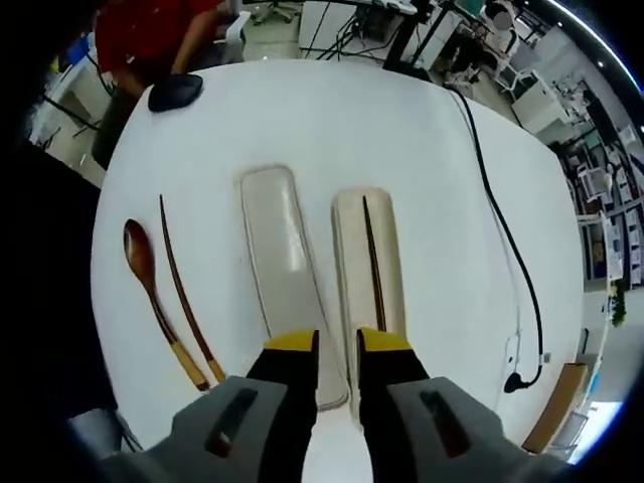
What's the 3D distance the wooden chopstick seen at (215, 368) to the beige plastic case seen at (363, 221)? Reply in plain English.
Straight-line distance, the wooden chopstick seen at (215, 368) to the beige plastic case seen at (363, 221): 199 mm.
